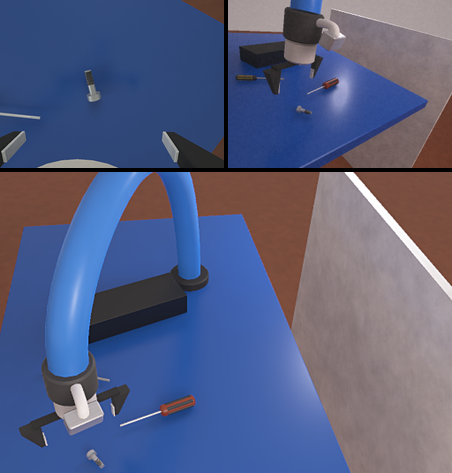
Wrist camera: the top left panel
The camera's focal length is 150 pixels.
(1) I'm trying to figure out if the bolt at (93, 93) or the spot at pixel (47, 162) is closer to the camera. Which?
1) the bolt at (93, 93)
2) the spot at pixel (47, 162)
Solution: 1
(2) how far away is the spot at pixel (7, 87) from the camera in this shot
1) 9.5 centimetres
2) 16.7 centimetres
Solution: 2
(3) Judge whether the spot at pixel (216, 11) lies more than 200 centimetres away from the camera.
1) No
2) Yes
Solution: 1
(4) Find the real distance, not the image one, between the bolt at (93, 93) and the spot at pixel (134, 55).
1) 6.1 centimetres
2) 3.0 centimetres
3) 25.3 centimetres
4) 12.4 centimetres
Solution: 1
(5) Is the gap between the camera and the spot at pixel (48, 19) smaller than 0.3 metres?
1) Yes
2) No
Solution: 1
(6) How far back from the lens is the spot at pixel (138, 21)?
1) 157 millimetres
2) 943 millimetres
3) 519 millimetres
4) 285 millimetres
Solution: 1
